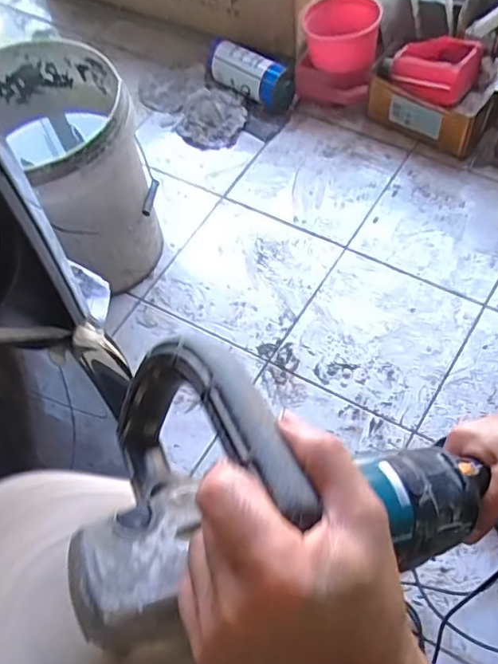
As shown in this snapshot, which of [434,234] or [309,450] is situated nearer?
[309,450]

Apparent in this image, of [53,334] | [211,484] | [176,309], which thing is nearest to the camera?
[211,484]

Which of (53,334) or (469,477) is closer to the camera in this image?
(469,477)

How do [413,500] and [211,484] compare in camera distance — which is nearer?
[211,484]

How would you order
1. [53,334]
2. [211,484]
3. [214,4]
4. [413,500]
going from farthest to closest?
1. [214,4]
2. [53,334]
3. [413,500]
4. [211,484]

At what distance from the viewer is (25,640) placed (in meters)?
0.294

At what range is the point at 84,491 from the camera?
0.398 metres

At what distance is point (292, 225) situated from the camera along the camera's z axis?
1.193 meters

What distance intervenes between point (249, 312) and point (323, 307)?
0.142 m

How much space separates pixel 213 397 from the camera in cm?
27.7

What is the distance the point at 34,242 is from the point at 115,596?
1.013 feet

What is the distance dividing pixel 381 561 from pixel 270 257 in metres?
0.970

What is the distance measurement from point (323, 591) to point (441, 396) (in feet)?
2.615

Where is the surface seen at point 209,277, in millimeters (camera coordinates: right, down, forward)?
(-72, -88, 1152)

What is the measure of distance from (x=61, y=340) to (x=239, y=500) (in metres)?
0.420

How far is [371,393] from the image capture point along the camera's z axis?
37.58 inches

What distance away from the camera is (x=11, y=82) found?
1.079m

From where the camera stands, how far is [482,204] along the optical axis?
113.9 cm

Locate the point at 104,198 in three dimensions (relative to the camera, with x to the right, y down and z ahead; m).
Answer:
(-0.226, -0.194, 0.975)

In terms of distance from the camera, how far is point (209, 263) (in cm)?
117.2

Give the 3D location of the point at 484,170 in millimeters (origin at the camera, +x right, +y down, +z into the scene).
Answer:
(485, -306, 1174)

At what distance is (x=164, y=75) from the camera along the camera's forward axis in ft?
4.758

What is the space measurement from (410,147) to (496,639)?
3.238 ft
